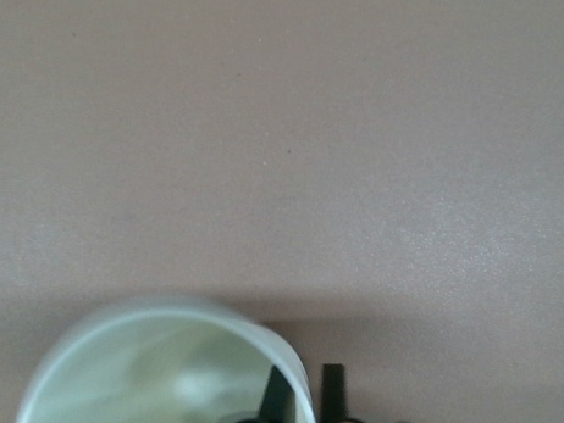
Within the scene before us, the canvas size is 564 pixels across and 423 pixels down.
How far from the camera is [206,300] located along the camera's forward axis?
0.652 feet

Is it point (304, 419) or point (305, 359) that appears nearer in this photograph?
point (304, 419)

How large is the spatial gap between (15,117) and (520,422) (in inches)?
9.94

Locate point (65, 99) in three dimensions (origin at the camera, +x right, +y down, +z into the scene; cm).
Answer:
(-9.8, -5.1, 21.9)

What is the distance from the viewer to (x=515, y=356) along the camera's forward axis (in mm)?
184

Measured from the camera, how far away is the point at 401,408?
0.185 m

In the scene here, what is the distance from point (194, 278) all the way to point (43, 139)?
0.094m

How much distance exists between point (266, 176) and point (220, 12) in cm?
8.0

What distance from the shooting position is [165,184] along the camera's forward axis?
0.208m

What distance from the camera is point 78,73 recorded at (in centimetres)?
22.0

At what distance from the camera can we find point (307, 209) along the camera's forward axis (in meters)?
0.201

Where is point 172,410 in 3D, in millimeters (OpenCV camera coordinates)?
(-44, 81, 191)

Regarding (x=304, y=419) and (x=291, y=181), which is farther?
(x=291, y=181)

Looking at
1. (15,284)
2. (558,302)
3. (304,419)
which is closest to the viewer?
(304,419)

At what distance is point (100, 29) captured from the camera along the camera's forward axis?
8.78 inches

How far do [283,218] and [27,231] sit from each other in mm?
112

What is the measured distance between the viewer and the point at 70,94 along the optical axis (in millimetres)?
219

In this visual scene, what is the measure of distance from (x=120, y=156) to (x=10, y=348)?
93mm

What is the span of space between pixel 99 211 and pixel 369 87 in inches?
5.11

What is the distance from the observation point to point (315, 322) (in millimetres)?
193

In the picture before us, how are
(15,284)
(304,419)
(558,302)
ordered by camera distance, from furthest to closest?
(15,284), (558,302), (304,419)

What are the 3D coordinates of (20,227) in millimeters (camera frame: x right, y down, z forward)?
(-114, 7, 211)
